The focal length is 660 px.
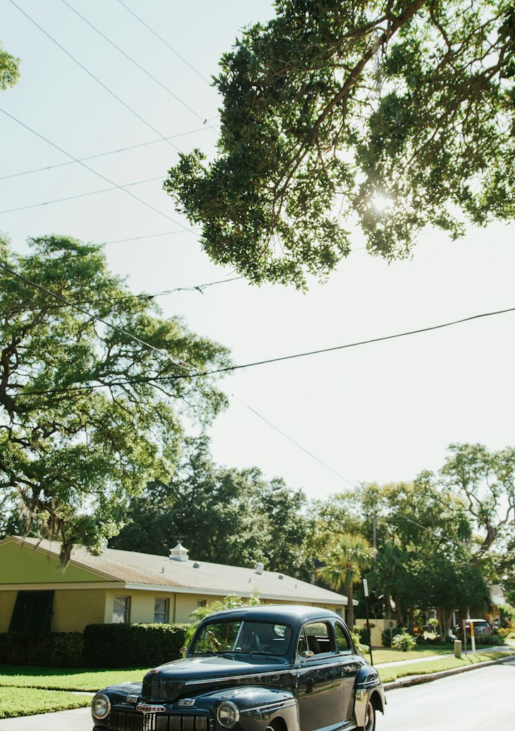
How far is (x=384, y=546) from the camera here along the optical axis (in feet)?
150

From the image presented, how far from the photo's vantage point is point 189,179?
10.2 m

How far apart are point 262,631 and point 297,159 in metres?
6.67

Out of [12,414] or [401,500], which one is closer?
[12,414]

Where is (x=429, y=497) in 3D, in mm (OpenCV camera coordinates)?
(14195, 10896, 53779)

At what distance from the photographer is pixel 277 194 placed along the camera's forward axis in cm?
1021

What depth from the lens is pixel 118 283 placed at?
67.3ft

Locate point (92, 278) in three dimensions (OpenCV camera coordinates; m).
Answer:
(-4.83, -2.52, 19.37)

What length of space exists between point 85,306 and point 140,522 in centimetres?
3611

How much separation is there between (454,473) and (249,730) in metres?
53.2

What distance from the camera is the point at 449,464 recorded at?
56288mm

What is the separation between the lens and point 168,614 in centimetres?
2630

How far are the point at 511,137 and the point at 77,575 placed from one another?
842 inches

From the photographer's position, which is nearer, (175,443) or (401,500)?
(175,443)

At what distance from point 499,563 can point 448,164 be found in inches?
2384

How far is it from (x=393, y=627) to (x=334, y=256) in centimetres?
3777

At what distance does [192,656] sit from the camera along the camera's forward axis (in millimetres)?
7910

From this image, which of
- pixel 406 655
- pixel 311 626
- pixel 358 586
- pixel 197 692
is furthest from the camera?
pixel 358 586

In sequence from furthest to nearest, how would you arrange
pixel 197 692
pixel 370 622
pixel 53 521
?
pixel 370 622
pixel 53 521
pixel 197 692

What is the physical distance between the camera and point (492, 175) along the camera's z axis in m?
11.3

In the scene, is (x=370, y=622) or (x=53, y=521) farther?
(x=370, y=622)

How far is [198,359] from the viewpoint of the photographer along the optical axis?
20.6m

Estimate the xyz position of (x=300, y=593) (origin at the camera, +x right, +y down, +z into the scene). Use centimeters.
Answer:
(229, 1225, 3451)
